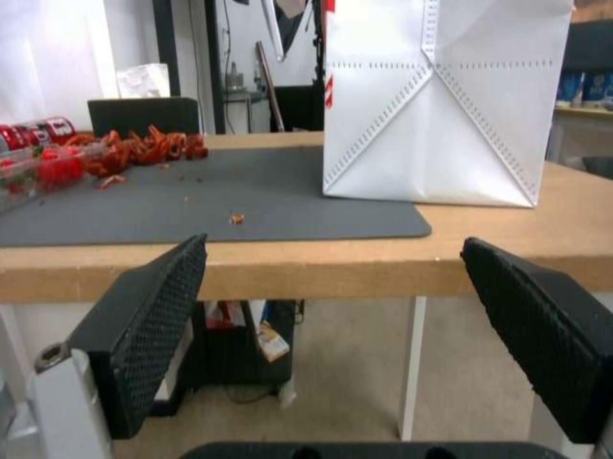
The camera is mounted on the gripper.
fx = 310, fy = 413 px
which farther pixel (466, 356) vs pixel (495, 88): Pixel (466, 356).
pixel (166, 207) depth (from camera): 319 millimetres.
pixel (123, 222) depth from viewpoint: 283 millimetres.
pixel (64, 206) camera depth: 328 millimetres.
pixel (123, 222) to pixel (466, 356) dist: 1412 millimetres.
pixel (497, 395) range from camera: 1156 millimetres.
